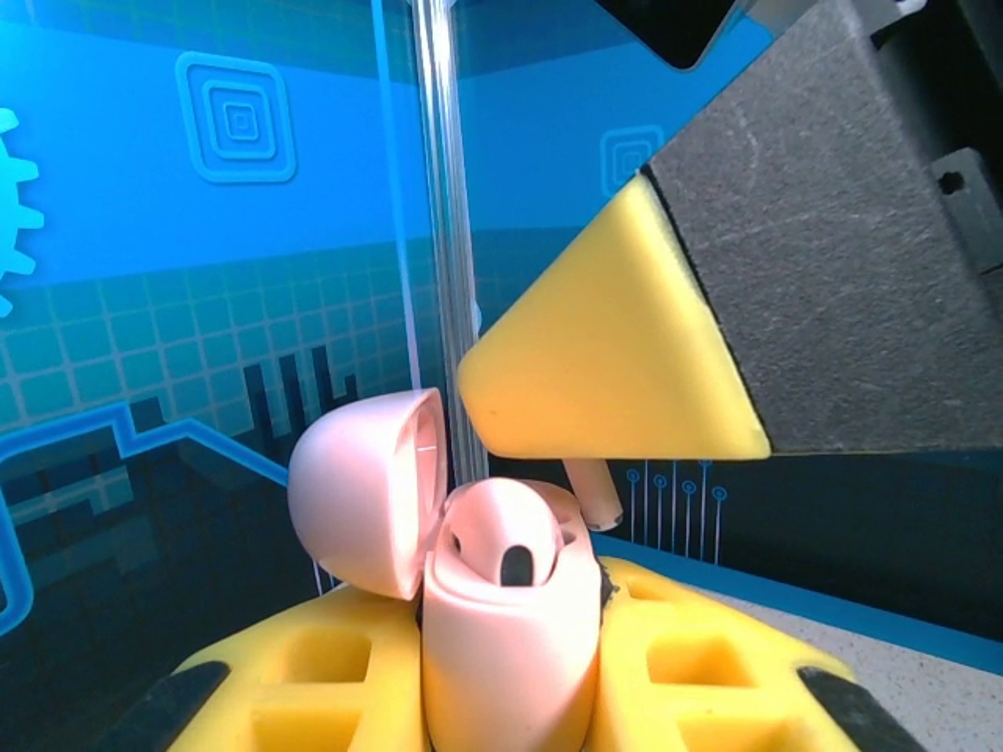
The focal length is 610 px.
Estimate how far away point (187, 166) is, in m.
0.56
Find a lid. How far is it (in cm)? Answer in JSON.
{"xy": [367, 469], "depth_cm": 7.9}
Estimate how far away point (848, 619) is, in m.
0.63
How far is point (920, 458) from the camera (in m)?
0.59
